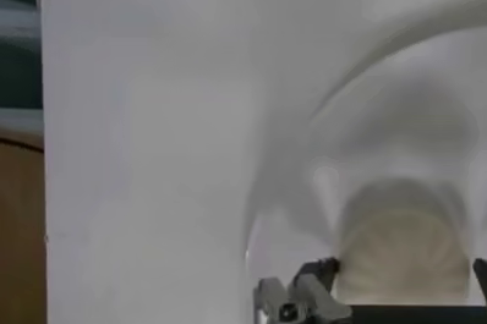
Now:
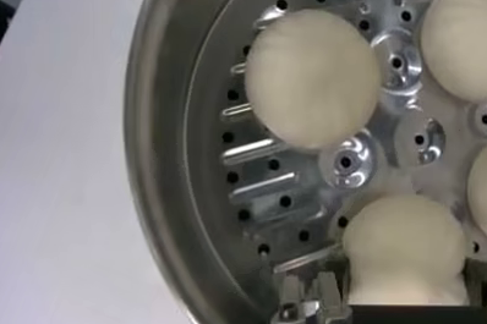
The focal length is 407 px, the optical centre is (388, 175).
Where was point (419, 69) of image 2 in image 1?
out of view
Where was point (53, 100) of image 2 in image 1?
out of view
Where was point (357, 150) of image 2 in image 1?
out of view
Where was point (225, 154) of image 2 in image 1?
out of view
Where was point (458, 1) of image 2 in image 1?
out of view
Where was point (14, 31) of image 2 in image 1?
out of view
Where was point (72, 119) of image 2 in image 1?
out of view
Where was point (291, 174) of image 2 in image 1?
out of view
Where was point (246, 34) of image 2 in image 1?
out of view
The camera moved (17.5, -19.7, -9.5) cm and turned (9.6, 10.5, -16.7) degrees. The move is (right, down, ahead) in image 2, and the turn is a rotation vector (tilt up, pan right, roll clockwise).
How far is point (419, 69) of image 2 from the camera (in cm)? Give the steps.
Same point in image 1: out of view, so can't triangulate
Depth by eye: about 26.7 cm
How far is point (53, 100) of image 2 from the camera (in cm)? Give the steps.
Same point in image 1: out of view, so can't triangulate
Depth by eye: about 34.0 cm
